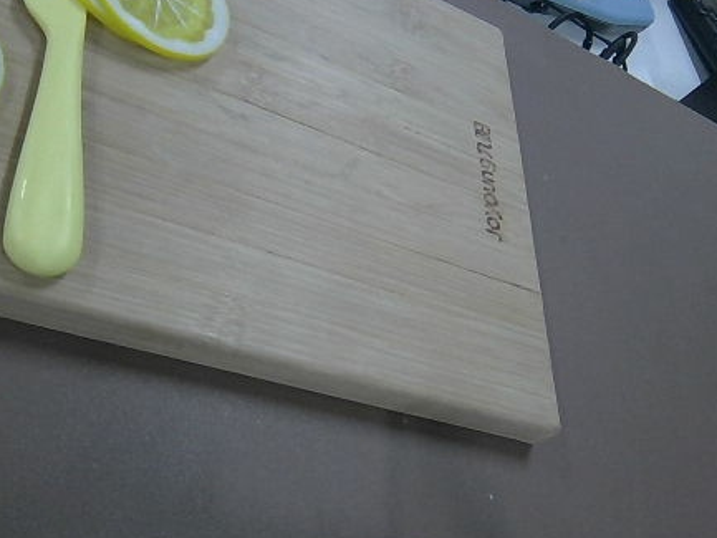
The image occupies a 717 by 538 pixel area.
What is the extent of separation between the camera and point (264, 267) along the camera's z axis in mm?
268

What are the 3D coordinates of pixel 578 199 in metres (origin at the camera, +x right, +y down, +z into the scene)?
(0.119, -0.038, 0.420)

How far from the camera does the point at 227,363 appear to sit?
25.2 centimetres

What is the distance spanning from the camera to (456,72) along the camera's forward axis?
390mm

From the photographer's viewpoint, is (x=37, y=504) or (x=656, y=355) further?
(x=656, y=355)

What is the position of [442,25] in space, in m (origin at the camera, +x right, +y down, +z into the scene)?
(0.044, -0.127, 0.406)

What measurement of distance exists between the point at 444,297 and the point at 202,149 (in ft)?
0.360

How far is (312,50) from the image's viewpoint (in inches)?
13.38

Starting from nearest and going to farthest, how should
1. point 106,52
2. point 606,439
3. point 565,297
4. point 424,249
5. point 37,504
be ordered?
1. point 37,504
2. point 106,52
3. point 424,249
4. point 606,439
5. point 565,297

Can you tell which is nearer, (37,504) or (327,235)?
(37,504)

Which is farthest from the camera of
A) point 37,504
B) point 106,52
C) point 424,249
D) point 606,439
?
point 606,439

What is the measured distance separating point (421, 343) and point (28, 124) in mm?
155

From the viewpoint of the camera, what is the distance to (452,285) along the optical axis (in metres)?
0.313

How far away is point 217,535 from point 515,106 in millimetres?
294

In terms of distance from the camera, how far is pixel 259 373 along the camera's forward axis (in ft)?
0.844

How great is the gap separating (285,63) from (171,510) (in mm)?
189

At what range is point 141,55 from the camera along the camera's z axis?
286 millimetres

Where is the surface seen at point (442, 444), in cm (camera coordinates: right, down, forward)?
(3.2, 6.6, 29.2)

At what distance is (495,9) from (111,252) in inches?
12.68

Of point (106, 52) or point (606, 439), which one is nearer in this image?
point (106, 52)

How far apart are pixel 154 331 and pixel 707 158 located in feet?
1.392

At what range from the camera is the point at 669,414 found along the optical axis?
371mm

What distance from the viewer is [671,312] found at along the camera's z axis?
414 mm
